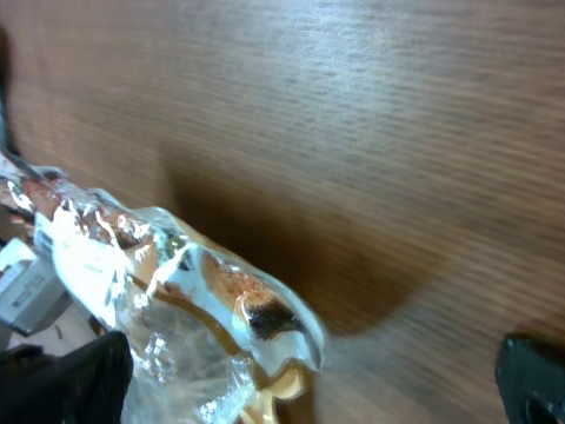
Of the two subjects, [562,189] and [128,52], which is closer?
[562,189]

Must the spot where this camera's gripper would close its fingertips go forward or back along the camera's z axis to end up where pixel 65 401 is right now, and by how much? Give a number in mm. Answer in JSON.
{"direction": "back", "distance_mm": 19}

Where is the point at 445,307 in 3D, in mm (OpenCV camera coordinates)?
(45, 26, 101)

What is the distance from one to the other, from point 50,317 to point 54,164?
3.75 inches

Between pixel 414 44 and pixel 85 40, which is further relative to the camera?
pixel 85 40

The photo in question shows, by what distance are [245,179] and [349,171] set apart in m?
0.045

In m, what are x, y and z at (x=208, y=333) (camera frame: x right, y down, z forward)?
(-0.022, 0.037, 0.118)

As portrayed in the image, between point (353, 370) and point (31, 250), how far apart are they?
19.6 cm

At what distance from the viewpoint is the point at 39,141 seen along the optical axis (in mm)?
263

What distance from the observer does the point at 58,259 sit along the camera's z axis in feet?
0.477

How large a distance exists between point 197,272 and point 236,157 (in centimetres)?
4.8

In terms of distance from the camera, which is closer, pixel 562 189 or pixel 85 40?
pixel 562 189

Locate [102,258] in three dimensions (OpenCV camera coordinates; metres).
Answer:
(-0.059, 0.015, 0.131)

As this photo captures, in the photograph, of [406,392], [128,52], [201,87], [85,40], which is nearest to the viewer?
[406,392]

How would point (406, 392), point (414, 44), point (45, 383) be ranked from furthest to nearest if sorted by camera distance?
point (406, 392)
point (414, 44)
point (45, 383)

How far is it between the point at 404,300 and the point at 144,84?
13.9 cm

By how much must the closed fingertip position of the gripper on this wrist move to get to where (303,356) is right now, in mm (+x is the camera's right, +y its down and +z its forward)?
(-2, 7, 16)

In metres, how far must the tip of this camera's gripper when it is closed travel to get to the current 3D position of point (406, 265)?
0.035

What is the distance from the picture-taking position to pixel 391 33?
0.095 meters

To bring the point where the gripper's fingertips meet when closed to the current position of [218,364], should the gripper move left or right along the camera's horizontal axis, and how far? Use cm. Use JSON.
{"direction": "left", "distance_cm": 2.8}

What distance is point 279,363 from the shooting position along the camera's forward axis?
11.2 cm

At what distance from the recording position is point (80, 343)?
302 mm

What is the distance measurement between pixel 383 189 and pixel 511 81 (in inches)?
1.61

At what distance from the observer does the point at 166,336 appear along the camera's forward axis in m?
0.124

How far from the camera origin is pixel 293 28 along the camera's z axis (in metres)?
0.113

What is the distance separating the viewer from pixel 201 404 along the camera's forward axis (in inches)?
5.12

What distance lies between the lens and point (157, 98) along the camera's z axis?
167 mm
